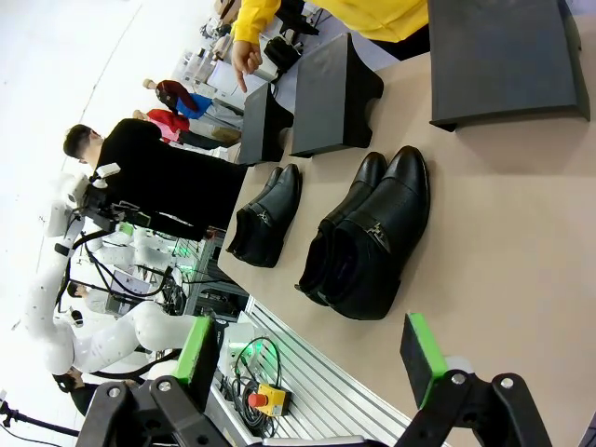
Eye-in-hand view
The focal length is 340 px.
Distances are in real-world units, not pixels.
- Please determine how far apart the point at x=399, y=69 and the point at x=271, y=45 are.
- ~372.8 cm.
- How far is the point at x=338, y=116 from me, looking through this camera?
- ~62.3 cm.
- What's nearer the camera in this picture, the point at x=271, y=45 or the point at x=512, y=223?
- The point at x=512, y=223.
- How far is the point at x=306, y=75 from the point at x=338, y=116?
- ~20.4 cm.
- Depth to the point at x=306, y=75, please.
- ~74.9 cm.
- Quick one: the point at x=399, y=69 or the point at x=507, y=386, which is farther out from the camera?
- The point at x=399, y=69.
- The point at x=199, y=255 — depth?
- ~211.3 cm.
